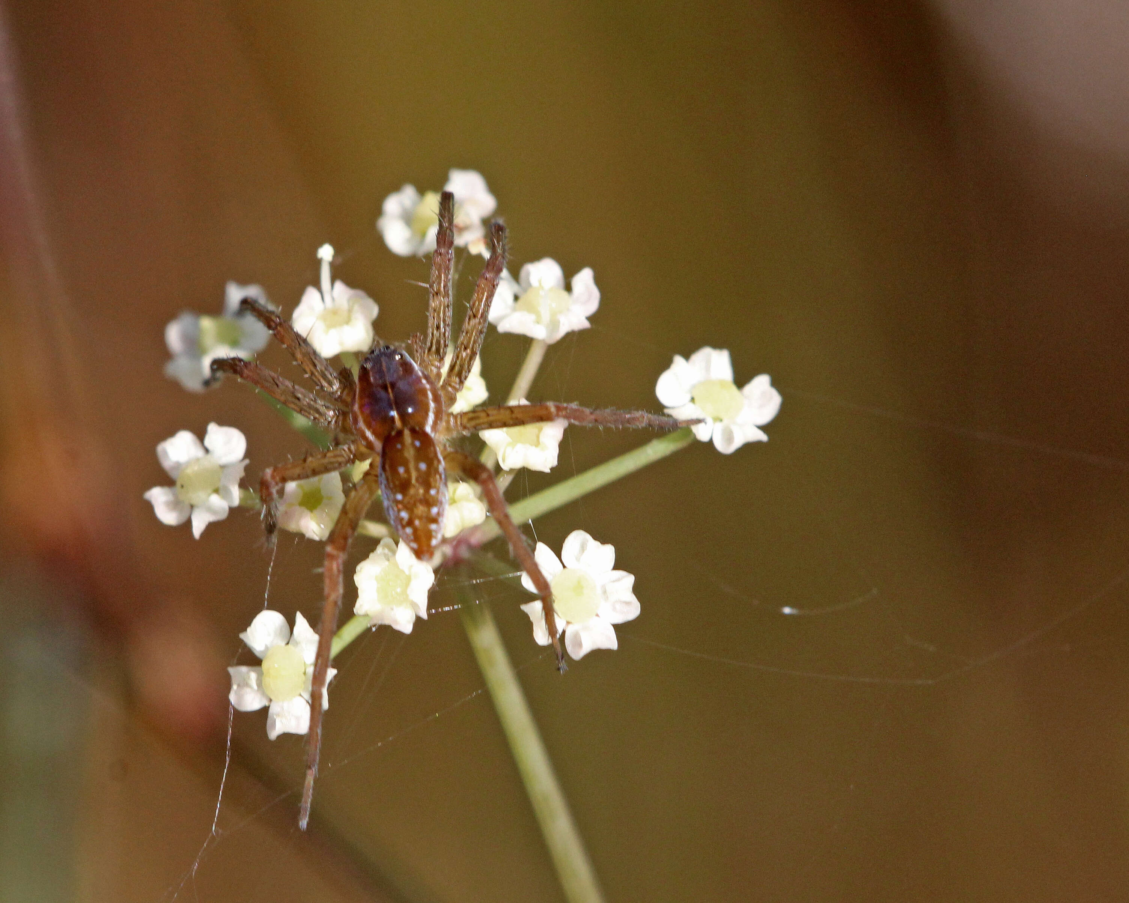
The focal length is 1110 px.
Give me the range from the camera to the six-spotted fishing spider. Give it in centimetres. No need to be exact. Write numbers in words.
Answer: Four centimetres
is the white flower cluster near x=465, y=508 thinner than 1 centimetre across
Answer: No
